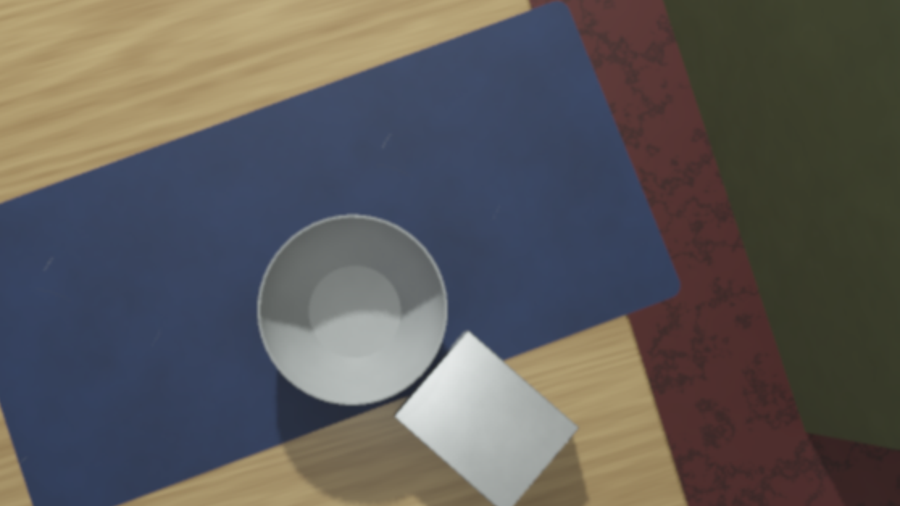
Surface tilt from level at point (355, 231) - 59 degrees
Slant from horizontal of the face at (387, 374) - 51 degrees
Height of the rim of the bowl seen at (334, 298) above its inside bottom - 4.0 centimeters
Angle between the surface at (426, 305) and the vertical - 38 degrees
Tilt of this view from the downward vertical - 7 degrees
